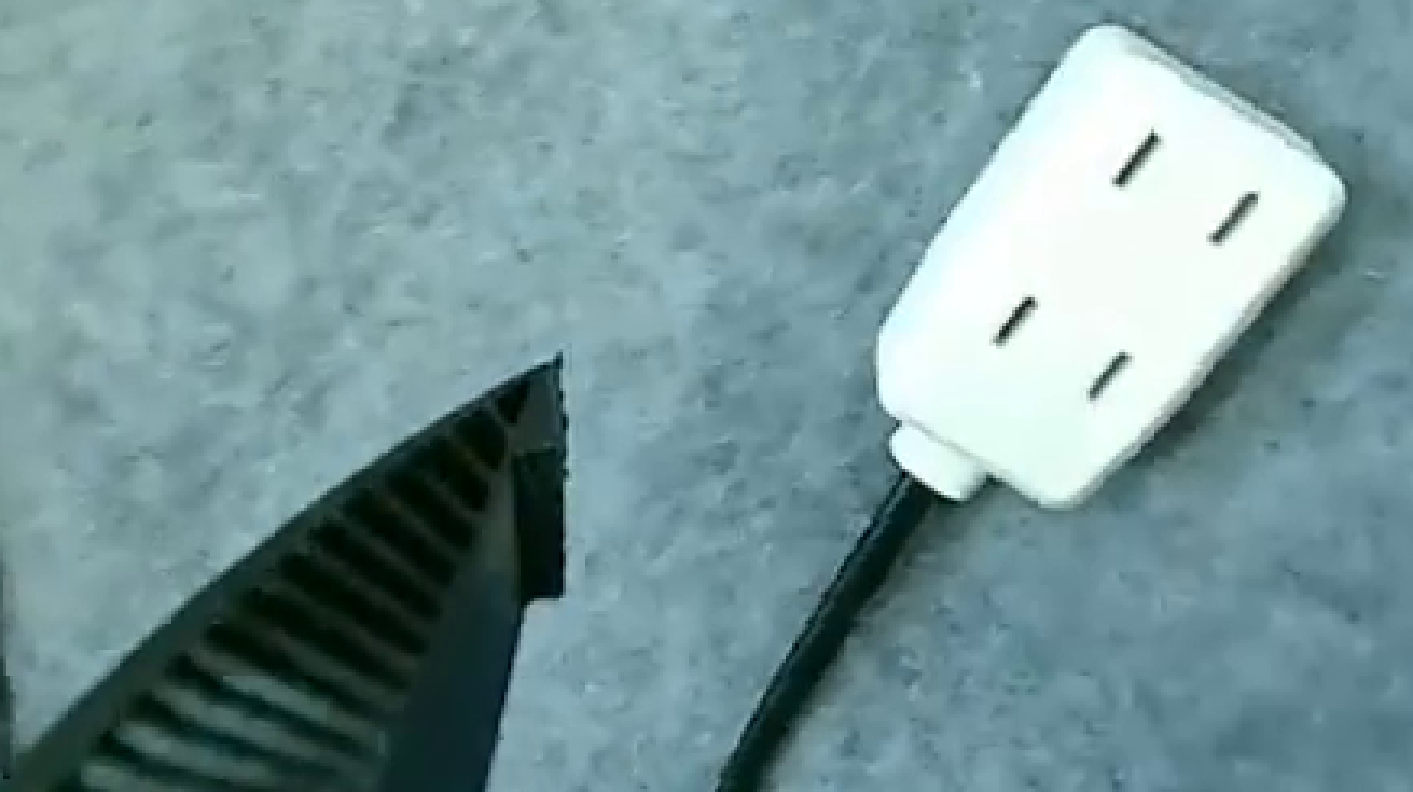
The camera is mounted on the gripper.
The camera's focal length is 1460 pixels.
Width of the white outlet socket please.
I'd say 0.032 meters.
